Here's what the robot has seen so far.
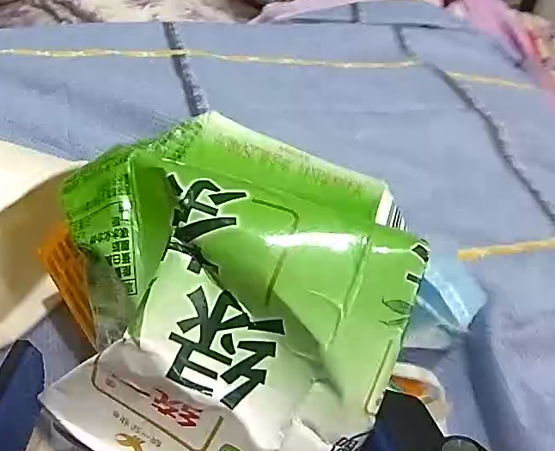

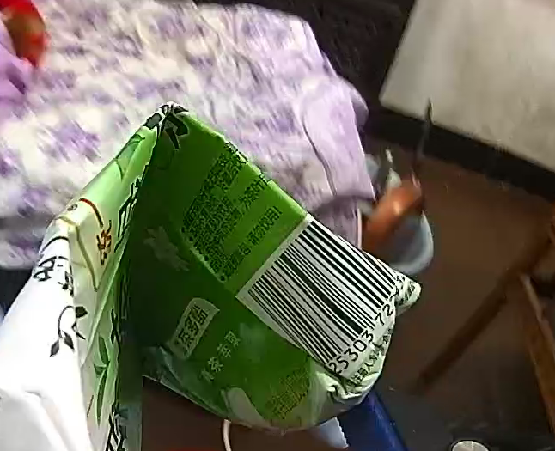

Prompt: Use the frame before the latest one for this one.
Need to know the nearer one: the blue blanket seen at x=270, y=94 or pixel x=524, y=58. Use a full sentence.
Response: Of the blue blanket seen at x=270, y=94 and pixel x=524, y=58, nearest the camera position is the blue blanket seen at x=270, y=94.

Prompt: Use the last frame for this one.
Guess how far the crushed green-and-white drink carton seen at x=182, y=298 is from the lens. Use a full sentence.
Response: The camera is separated from the crushed green-and-white drink carton seen at x=182, y=298 by 9.9 cm.

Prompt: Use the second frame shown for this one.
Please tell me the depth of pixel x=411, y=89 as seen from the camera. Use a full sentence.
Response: The estimated depth of pixel x=411, y=89 from the camera is 157.9 cm.

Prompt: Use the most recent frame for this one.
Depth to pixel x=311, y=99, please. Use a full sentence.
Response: The estimated depth of pixel x=311, y=99 from the camera is 59.5 cm.

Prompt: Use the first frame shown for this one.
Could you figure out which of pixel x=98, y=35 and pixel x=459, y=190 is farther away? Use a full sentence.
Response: Of the two, pixel x=98, y=35 and pixel x=459, y=190, the farther is pixel x=98, y=35.

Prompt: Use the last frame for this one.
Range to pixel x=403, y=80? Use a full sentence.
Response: Relative to the camera, pixel x=403, y=80 sits at a depth of 156.3 cm.

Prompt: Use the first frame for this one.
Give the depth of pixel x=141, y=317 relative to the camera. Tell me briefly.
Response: The distance from the camera to pixel x=141, y=317 is 9.0 cm.

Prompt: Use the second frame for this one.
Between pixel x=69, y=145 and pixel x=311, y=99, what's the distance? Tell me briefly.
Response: Going straight from pixel x=69, y=145 to pixel x=311, y=99 covers 28.0 cm.

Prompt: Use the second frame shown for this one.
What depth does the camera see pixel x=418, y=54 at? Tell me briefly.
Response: The z-distance from the camera to pixel x=418, y=54 is 150.8 cm.

